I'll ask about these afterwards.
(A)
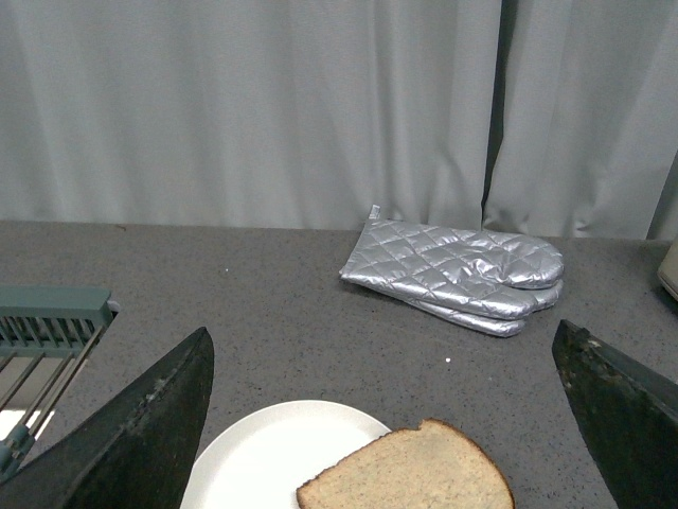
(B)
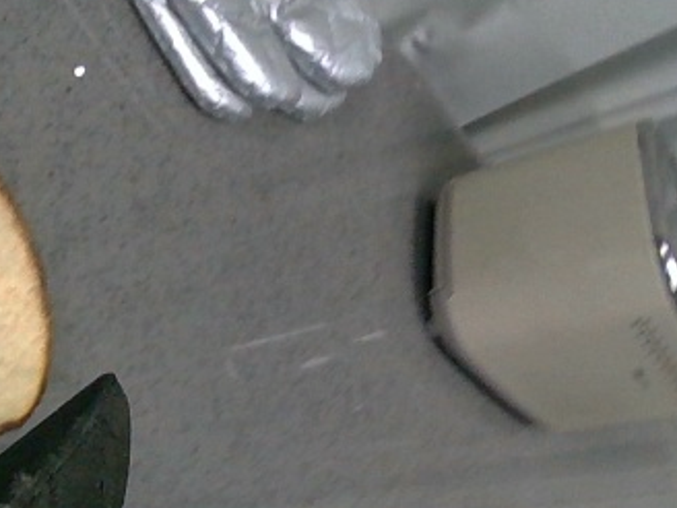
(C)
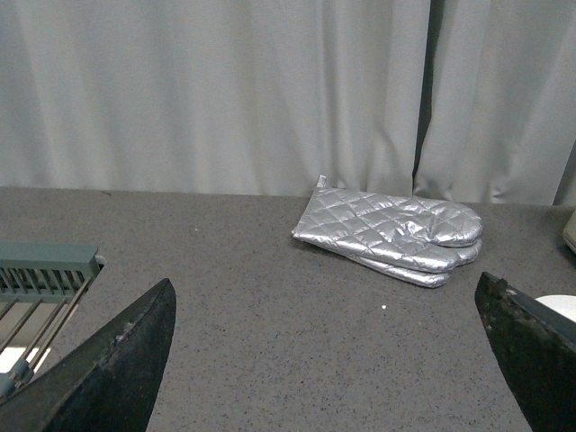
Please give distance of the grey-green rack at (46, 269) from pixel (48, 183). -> 243 millimetres
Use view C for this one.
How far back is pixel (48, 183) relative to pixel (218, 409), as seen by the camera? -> 332 millimetres
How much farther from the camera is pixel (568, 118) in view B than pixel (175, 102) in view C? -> 168 millimetres
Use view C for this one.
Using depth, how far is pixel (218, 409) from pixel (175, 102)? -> 451 millimetres
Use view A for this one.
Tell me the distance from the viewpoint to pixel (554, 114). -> 562 millimetres
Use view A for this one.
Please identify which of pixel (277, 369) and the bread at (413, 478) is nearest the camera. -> the bread at (413, 478)
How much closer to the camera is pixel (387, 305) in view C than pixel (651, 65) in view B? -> 230 millimetres
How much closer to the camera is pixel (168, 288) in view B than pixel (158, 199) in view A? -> 251 millimetres
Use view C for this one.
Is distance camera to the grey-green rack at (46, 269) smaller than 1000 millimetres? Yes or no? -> yes
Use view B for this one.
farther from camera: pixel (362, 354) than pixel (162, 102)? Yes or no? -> yes
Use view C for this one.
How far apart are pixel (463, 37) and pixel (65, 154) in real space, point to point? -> 664 millimetres
